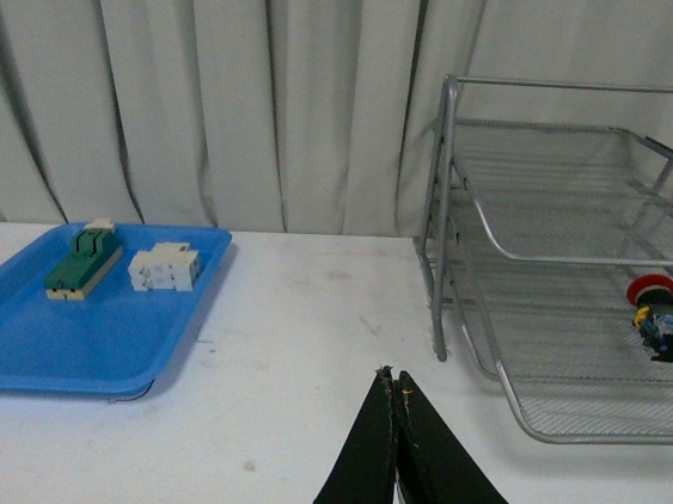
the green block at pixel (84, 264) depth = 59 cm
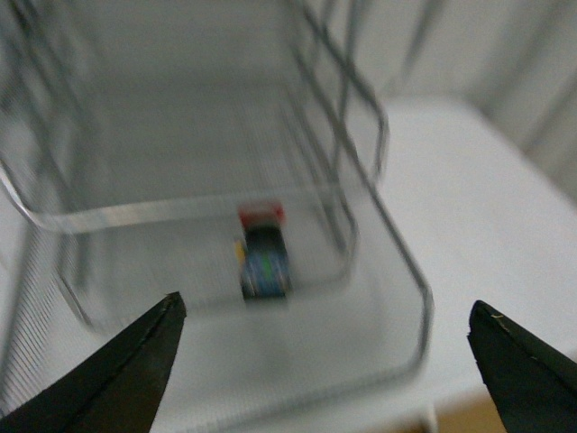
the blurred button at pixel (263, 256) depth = 27 cm
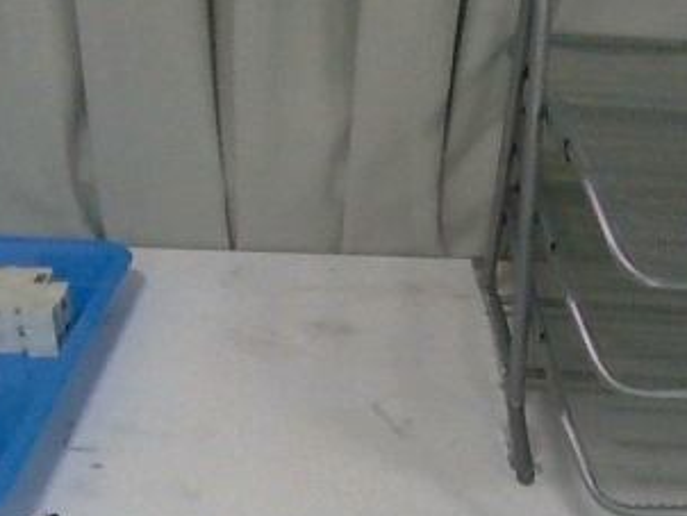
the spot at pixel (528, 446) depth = 52 cm
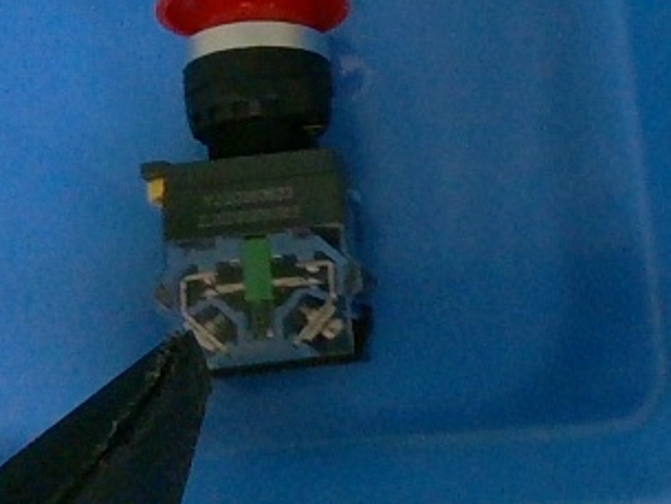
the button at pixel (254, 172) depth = 16 cm
